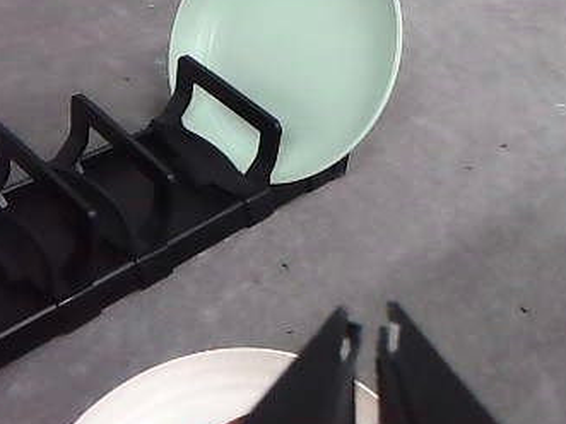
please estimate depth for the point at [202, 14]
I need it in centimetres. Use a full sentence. From where the picture was taken, the point at [202, 14] is about 60.7 cm away.
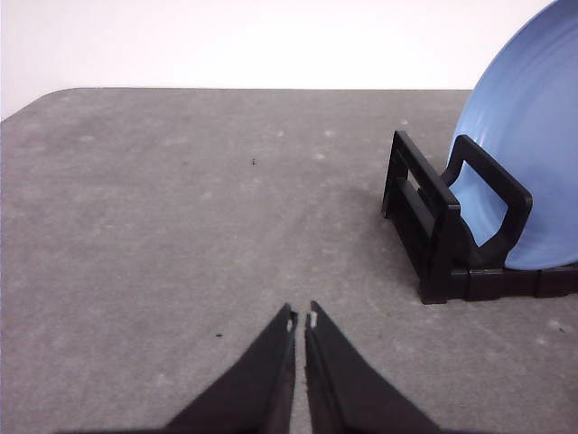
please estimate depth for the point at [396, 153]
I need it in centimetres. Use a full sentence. From where the picture was taken, the point at [396, 153] is about 34.3 cm away.
